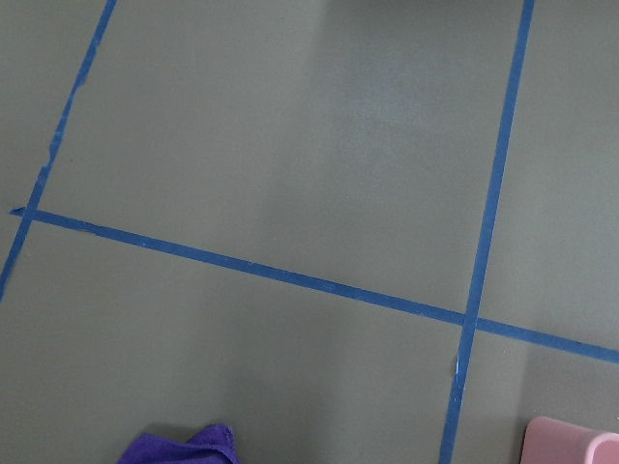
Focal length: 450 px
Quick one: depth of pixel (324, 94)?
Looks like 41.5cm.

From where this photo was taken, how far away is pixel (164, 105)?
About 41.8cm from the camera.

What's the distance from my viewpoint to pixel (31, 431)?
Roughly 36.6cm.

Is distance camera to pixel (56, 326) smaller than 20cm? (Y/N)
N

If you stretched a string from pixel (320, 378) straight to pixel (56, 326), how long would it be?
About 22.9cm.

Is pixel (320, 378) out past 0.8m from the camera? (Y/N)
N

